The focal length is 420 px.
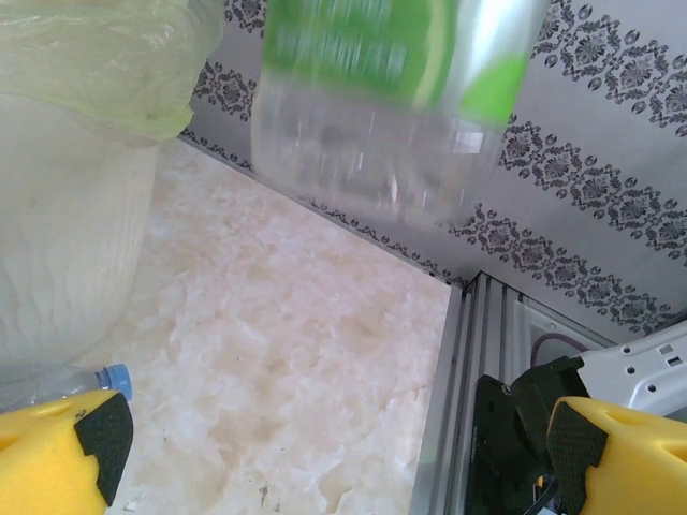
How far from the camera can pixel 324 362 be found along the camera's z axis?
465 mm

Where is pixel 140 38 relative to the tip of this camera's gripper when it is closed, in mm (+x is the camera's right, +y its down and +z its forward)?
(-96, -142, 108)

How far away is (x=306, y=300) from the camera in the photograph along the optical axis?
517mm

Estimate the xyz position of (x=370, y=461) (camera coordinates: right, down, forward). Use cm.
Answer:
(3.3, 19.3, 40.5)

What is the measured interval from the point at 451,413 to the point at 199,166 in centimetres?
48.0

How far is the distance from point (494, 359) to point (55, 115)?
54.3cm

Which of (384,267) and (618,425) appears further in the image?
(384,267)

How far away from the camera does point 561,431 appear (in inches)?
3.54

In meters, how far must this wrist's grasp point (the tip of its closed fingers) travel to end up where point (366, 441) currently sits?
0.356

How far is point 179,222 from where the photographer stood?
1.745 ft

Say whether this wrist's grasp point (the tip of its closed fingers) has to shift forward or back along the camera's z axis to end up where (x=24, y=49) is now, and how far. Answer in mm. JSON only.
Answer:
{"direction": "forward", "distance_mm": 76}

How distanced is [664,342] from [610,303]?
36.3 centimetres

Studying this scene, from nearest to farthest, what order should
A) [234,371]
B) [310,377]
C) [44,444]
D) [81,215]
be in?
1. [44,444]
2. [81,215]
3. [234,371]
4. [310,377]

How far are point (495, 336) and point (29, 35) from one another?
0.590 m

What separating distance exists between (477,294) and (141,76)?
56.5 centimetres

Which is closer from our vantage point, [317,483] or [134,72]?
[134,72]

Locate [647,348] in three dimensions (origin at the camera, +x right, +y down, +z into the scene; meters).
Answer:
(0.250, 0.070, 0.335)

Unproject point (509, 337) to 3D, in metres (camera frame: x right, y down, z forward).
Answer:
(0.250, 0.110, 0.609)

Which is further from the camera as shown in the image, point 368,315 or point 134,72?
point 368,315

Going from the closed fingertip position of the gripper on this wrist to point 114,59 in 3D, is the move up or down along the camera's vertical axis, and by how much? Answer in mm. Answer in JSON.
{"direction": "up", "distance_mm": 130}

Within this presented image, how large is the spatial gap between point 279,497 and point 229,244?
0.300m

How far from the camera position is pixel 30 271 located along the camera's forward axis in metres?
0.261

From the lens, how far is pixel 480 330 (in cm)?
59.6

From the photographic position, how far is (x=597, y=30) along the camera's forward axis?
1.544ft

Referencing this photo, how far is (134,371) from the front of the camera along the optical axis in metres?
0.382

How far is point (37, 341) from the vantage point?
0.316 m

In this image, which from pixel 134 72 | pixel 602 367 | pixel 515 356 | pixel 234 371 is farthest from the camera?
pixel 515 356
